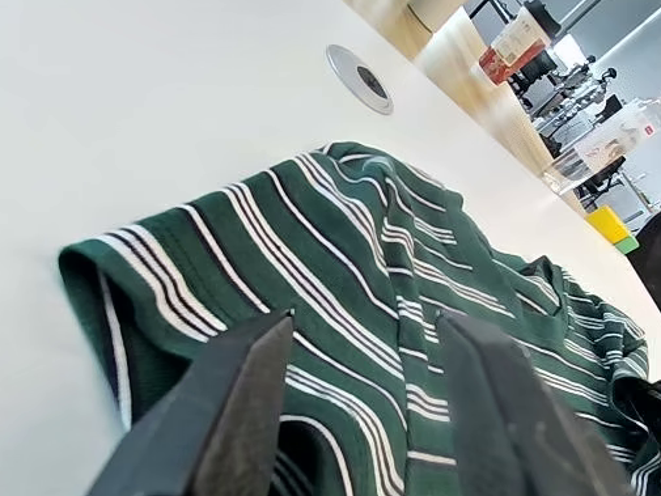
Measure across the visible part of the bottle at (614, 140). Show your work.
True size ≈ 5.7 cm
Opposite edges: (602, 123), (625, 154)
Size in the image = √((625 - 602)² + (154 - 123)²) = 39 px
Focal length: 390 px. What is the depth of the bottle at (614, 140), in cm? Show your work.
Depth = focal length · true size / size in the image = 390 · 5.7 / 39 = 57.0 cm
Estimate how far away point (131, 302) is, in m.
0.099
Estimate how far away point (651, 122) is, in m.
0.579
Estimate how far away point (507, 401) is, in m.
0.062
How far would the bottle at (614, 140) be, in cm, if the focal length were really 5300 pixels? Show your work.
Depth = focal length · true size / size in the image = 5300 · 5.7 / 39 = 774.6 cm
